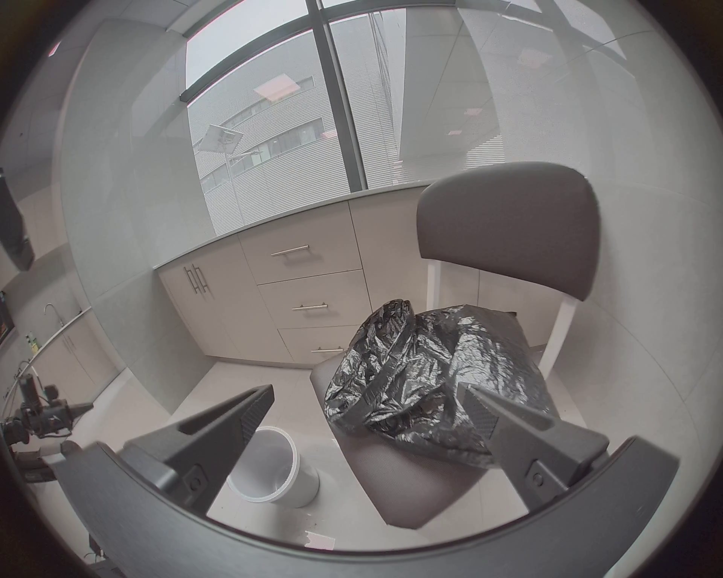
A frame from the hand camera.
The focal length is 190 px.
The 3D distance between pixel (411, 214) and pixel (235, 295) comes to seventy-nine centimetres.
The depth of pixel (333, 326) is seventy-seven centimetres.
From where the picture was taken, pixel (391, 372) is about thirty-three centimetres away.
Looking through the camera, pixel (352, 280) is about sixty-six centimetres away.
